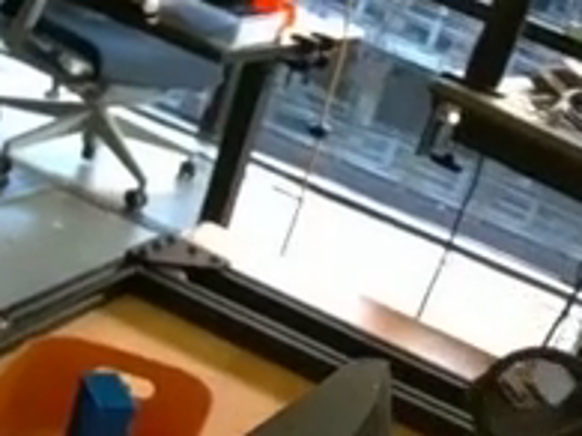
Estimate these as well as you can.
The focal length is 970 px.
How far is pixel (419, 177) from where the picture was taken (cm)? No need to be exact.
356 centimetres

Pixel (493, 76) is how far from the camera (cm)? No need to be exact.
121 centimetres

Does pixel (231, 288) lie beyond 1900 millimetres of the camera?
no

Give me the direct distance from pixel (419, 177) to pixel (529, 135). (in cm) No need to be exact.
245 centimetres

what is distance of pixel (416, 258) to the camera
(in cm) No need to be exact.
322 centimetres

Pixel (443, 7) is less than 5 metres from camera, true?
yes

